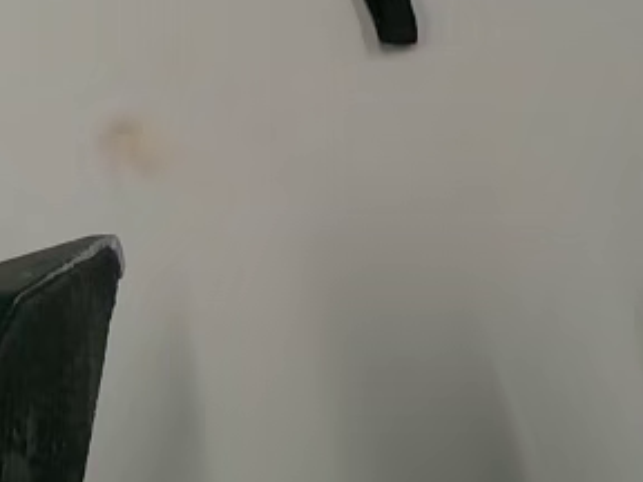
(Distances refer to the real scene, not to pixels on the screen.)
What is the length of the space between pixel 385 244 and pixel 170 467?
0.05m

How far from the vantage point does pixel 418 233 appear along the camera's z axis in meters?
0.15

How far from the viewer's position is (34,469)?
76 millimetres

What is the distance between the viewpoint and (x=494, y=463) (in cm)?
13.7

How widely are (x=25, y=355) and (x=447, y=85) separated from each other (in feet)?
0.36

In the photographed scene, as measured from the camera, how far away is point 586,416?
14.0 centimetres

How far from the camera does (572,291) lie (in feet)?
0.48

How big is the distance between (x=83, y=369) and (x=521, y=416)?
7.5cm

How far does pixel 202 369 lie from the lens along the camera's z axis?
140 millimetres

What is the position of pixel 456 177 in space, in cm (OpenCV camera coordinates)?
(2.4, -1.1, 15.6)

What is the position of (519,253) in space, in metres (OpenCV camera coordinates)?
(0.034, 0.002, 0.150)

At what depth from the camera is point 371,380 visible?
14.1 centimetres

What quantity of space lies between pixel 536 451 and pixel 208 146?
0.246ft

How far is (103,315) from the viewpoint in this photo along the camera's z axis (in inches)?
3.95

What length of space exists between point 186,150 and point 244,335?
35 mm

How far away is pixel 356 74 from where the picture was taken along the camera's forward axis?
163 millimetres

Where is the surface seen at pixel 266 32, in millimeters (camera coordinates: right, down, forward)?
(-10, -40, 166)

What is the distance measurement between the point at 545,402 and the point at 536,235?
0.094 ft
